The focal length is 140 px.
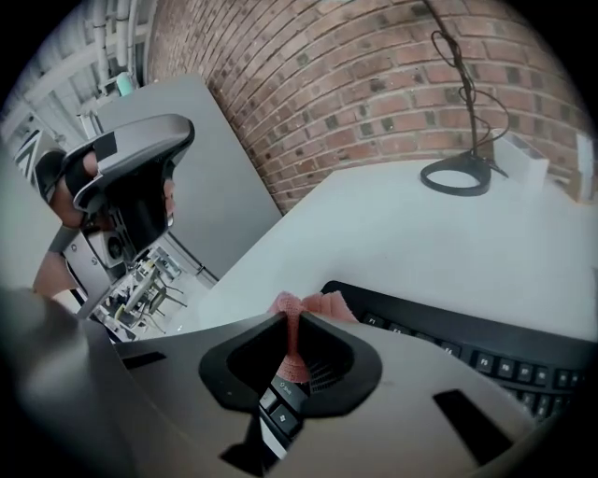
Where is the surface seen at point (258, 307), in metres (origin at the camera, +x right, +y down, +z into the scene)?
(-0.050, 0.087, 0.176)

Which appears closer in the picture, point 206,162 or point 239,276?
point 239,276

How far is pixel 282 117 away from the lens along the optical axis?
1.448ft

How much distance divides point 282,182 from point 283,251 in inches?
22.65

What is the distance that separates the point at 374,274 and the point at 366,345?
102mm

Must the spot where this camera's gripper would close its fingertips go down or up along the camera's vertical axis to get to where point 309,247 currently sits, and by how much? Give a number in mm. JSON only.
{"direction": "up", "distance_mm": 45}

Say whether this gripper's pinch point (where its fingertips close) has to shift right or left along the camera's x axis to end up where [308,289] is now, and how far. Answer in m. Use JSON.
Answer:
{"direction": "right", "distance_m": 0.023}

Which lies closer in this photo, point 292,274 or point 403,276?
point 403,276

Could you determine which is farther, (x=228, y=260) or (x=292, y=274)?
(x=228, y=260)

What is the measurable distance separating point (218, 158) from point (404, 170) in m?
0.686

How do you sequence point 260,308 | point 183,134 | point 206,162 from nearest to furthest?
point 183,134
point 260,308
point 206,162

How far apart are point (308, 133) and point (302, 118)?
0.063 metres

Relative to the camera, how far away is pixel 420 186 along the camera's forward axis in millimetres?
209

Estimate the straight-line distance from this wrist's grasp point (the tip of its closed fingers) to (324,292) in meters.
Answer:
0.042

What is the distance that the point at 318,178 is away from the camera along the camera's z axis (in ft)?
1.884

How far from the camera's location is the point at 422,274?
4.44 inches

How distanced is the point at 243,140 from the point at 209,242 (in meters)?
0.559

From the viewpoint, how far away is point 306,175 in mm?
597

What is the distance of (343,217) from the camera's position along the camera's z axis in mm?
248

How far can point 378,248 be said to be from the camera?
0.163m

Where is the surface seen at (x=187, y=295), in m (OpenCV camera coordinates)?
(-1.698, 0.831, 1.822)

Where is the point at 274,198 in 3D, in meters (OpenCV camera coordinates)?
(-0.133, -0.277, 0.853)

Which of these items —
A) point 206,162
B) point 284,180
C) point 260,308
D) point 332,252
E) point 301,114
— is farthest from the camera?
point 284,180

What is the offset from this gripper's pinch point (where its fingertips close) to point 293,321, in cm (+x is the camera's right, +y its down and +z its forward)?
(0.6, 0.7, -0.7)

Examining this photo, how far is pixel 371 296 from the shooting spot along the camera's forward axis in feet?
0.344

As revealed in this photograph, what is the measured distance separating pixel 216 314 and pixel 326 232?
0.750ft

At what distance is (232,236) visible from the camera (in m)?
0.630
